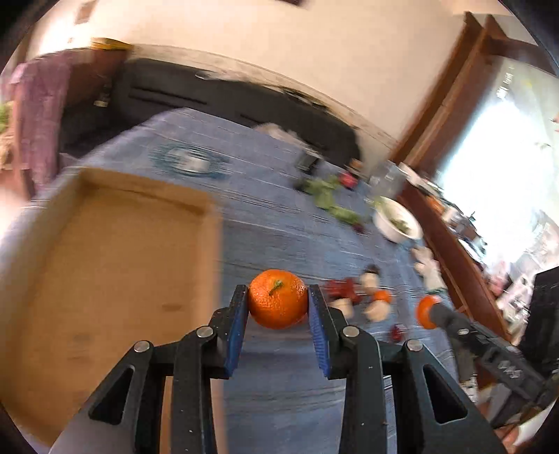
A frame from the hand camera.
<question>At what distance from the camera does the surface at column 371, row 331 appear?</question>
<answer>25.9 centimetres</answer>
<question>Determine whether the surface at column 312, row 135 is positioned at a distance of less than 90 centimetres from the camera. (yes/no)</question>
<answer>no</answer>
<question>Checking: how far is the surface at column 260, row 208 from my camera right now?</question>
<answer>35.3 centimetres</answer>
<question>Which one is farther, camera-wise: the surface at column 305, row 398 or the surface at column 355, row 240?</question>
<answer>the surface at column 355, row 240</answer>
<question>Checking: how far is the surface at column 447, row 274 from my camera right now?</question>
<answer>66.2 centimetres</answer>
